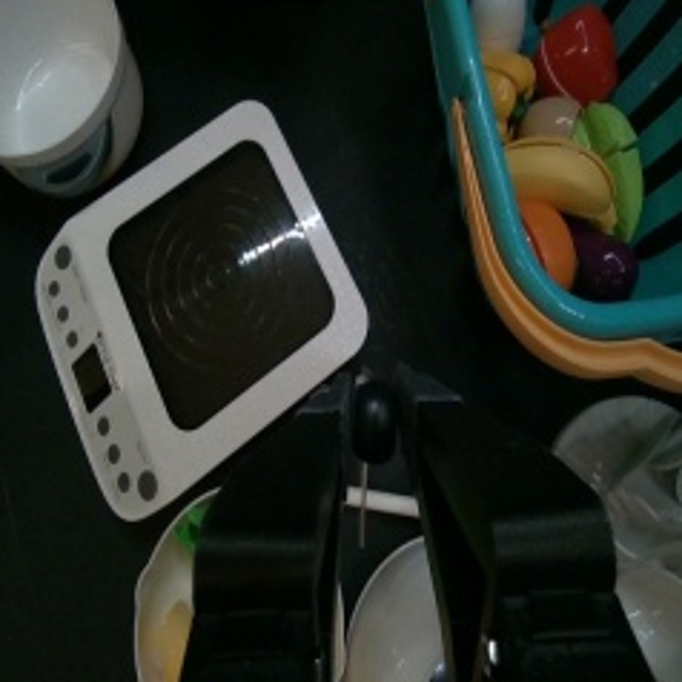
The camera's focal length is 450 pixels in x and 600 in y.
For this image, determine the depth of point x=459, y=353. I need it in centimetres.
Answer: 29.0
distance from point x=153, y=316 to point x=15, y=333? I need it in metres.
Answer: 0.097
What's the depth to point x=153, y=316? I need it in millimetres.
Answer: 288
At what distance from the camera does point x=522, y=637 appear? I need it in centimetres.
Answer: 6.7
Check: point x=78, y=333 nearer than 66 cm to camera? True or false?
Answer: true
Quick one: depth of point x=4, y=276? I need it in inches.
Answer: 12.1
